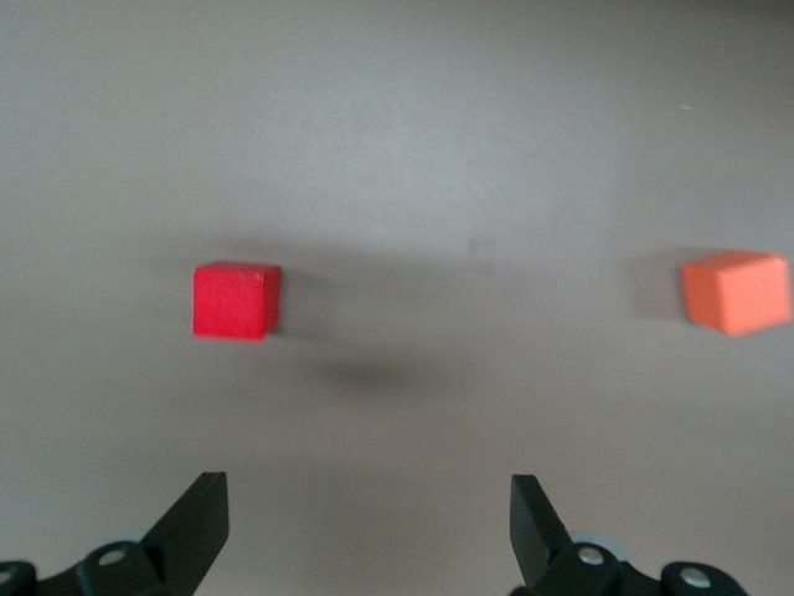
Input: If you faced the camera, which of your ears, right or left, would be nearer to the orange-red cube at (737, 291)?
Output: left
Input: Which of the two gets the larger horizontal pixel coordinate, the deep red block at (236, 294) or the orange-red cube at (737, 291)?
Output: the orange-red cube
Input: To look directly at the deep red block at (236, 294), should a person facing the camera head-on turn right or left?
Output: right
